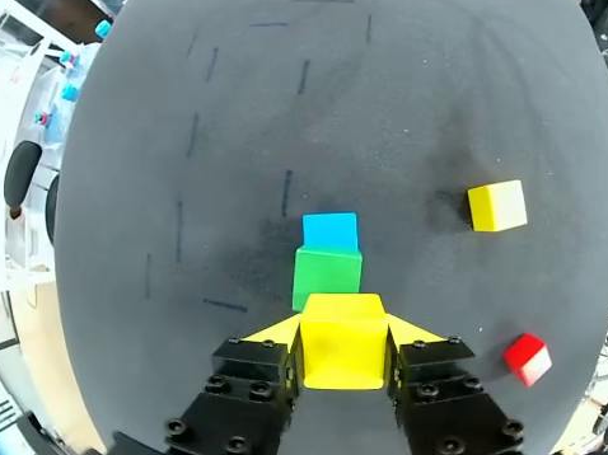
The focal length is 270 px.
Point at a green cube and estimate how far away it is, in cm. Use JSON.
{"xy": [323, 271], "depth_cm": 12.4}
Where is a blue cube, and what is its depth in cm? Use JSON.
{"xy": [326, 230], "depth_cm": 15.2}
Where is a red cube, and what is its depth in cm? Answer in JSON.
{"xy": [527, 357], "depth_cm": 15.2}
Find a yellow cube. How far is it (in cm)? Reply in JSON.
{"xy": [496, 203], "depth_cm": 15.1}
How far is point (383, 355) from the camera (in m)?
0.092
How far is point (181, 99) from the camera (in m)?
0.183
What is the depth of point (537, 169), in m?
0.182
